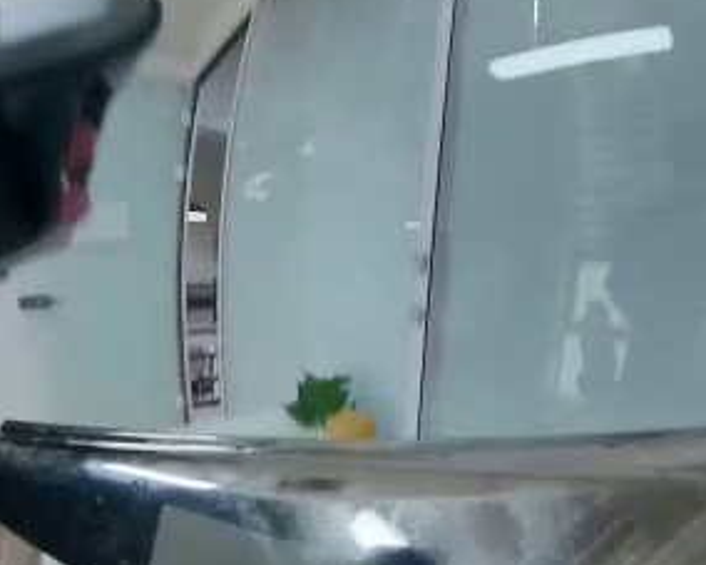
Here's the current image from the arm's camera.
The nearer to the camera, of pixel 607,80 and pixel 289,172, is pixel 607,80.
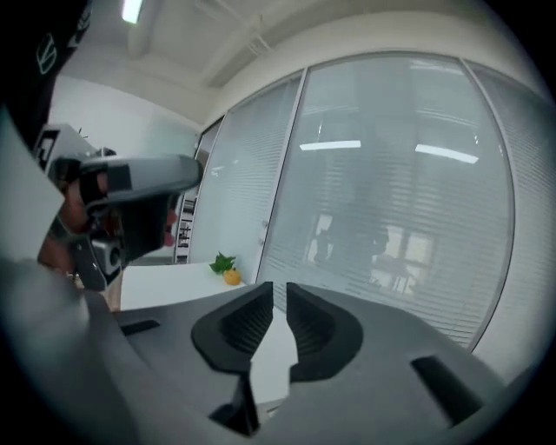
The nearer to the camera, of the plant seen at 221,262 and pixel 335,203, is pixel 335,203.
